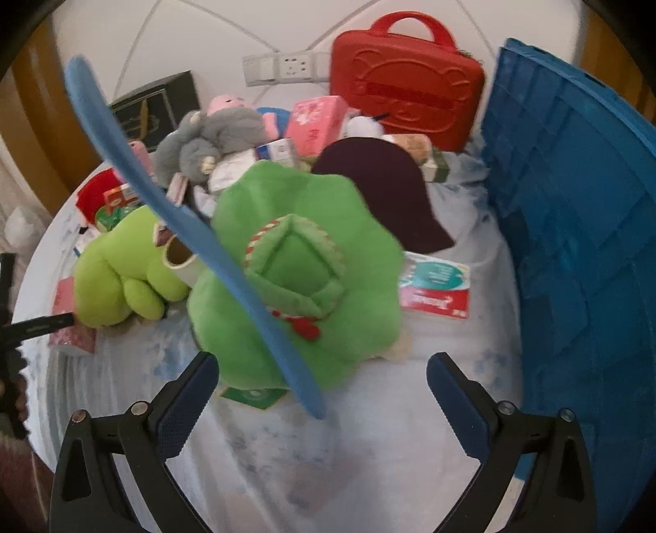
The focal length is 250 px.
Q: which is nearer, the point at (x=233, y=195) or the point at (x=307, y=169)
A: the point at (x=233, y=195)
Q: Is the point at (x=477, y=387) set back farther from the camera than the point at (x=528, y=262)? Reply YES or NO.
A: NO
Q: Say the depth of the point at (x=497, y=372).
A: 0.234 meters
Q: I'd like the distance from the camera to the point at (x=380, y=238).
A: 0.240 meters
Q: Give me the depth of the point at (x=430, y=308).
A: 0.259 meters
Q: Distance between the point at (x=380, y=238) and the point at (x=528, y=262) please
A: 0.165 meters
